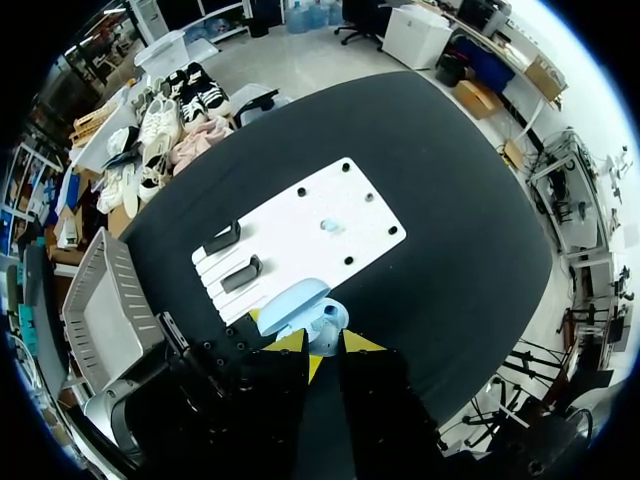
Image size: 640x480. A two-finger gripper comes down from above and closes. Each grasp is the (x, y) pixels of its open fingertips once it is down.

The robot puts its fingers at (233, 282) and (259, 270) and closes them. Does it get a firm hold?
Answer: No

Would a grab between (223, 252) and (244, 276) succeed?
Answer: No

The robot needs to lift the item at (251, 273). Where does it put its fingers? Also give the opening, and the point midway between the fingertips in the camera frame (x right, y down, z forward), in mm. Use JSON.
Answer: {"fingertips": [[238, 263], [254, 289]], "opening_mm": 42, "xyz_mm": [-108, 35, 277]}

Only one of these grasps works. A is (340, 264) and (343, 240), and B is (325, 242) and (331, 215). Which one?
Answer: B

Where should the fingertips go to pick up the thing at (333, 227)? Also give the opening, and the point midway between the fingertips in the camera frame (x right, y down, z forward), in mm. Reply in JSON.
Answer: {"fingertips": [[316, 225], [343, 232]], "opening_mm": 39, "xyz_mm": [8, -31, 291]}

